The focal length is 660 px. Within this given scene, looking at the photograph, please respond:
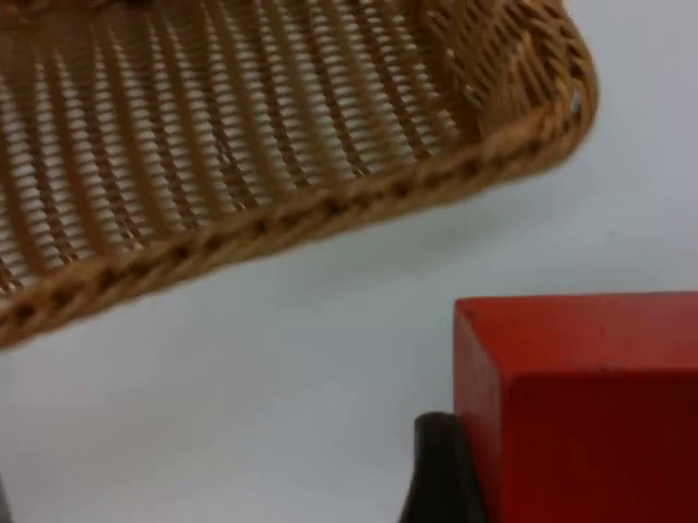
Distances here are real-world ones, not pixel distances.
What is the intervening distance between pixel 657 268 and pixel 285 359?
28.1 cm

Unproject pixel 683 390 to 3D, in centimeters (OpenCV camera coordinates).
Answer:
(3.9, 1.3, 7.8)

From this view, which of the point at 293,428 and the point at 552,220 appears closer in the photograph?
the point at 293,428

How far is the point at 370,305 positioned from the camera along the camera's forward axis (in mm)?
477

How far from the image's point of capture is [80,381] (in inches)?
17.78

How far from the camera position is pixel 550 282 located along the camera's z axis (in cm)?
48.9

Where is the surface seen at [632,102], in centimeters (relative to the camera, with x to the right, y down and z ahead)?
(23.0, -14.4, 54.4)

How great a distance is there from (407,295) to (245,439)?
0.151 meters

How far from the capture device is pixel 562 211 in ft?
1.669

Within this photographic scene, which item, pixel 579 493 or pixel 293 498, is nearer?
pixel 579 493

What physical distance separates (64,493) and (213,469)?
9.4 cm

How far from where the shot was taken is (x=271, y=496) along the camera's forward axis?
1.414 ft

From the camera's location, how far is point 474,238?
1.634 ft

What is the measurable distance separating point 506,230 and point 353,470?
20.9cm

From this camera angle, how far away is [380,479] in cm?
43.6

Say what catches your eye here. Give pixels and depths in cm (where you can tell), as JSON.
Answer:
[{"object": "basket", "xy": [274, 143]}, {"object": "red block", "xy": [589, 404], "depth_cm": 7.7}]

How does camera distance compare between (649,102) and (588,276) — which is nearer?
(588,276)

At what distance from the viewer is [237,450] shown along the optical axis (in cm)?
44.0
